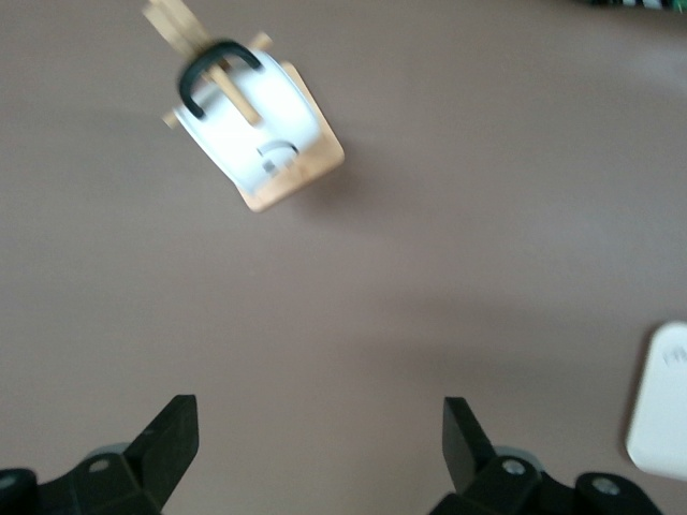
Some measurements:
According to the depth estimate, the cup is 32.8 cm from the camera.
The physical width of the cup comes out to 10.5 cm.
